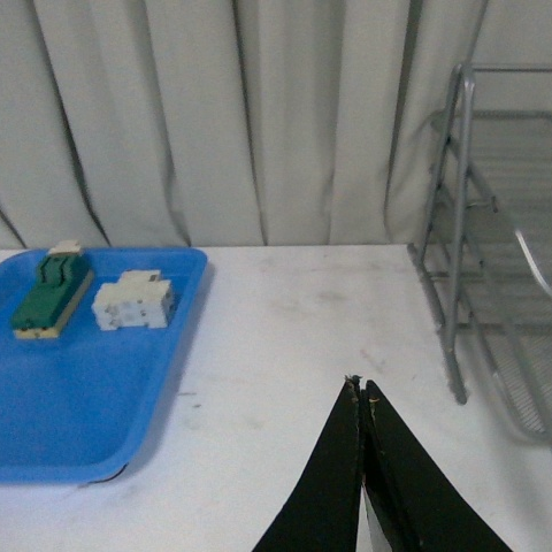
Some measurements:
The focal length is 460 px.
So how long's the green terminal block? 124 mm
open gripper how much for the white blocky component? 83 mm
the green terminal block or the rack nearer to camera The rack
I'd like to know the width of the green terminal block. 55 mm
